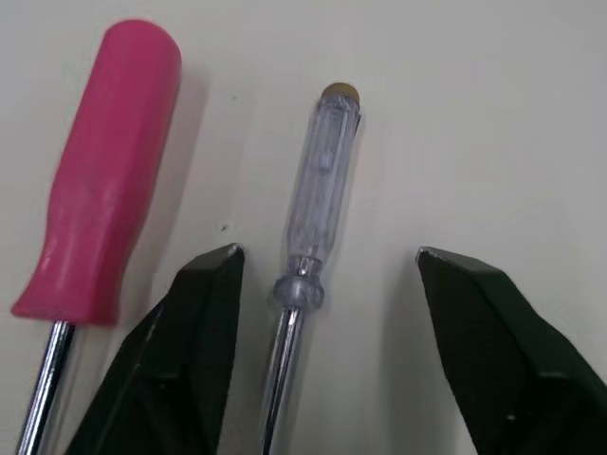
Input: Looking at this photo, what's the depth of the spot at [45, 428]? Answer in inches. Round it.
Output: It's about 3 inches away.
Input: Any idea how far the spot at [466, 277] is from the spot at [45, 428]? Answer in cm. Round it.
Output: Looks like 10 centimetres.
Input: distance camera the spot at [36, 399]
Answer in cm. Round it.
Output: Depth: 8 centimetres.
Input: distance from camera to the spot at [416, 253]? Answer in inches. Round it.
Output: About 4 inches from the camera.
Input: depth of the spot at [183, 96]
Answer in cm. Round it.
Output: Close to 12 centimetres.
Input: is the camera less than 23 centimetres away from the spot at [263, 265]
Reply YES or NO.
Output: YES
